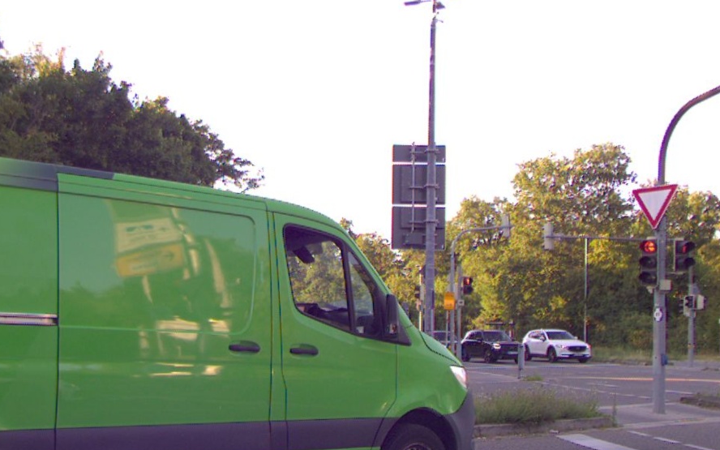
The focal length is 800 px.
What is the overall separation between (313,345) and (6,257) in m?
2.27

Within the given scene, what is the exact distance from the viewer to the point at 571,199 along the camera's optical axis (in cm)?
8256

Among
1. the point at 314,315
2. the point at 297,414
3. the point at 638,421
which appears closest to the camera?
the point at 297,414

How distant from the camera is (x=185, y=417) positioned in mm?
4902

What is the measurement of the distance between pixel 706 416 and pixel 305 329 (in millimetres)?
10253

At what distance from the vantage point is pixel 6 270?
428cm

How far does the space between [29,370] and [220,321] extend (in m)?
1.32

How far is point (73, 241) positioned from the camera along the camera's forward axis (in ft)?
15.0

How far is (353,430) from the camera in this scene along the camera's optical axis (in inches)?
227

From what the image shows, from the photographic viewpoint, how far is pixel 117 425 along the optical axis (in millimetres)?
4566

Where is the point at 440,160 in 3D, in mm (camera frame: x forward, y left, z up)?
(33911, -3082, 2430)

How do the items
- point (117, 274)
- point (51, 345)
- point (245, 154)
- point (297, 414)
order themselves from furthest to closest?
point (245, 154), point (297, 414), point (117, 274), point (51, 345)

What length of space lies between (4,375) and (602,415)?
10.6 meters

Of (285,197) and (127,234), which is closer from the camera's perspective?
(127,234)

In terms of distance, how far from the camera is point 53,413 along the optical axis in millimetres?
4328

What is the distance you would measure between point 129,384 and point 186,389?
0.41 meters

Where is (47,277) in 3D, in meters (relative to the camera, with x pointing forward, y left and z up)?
(4.42, 1.81, -0.28)

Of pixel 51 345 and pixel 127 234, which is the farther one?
pixel 127 234

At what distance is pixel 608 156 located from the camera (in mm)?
82278

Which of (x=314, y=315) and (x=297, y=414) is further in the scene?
(x=314, y=315)

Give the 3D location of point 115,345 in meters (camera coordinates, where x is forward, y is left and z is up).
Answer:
(4.61, 1.47, -0.69)

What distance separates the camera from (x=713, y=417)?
539 inches

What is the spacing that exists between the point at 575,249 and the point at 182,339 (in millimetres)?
79582
